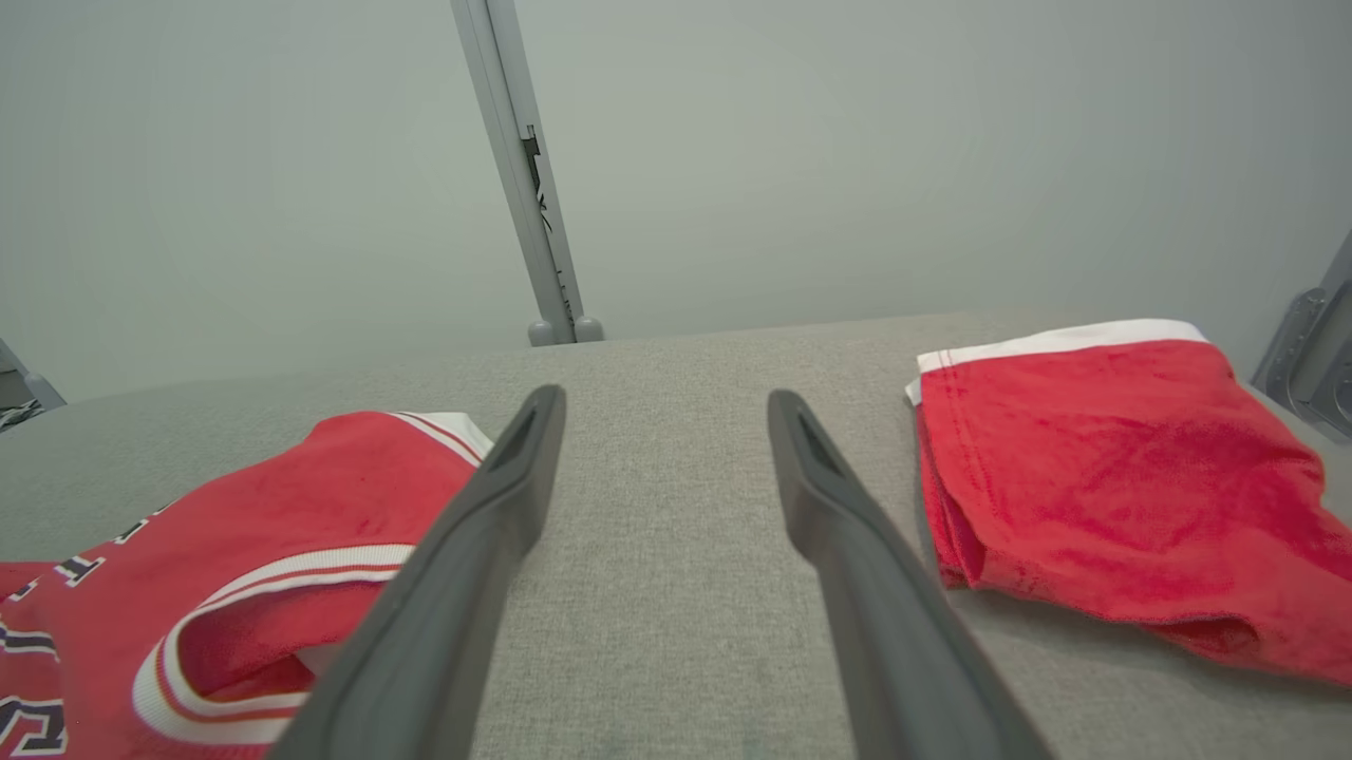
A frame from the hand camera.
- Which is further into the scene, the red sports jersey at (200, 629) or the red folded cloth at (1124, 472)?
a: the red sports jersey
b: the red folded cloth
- b
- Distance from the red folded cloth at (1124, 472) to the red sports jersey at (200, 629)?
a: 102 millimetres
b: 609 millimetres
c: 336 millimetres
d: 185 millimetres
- c
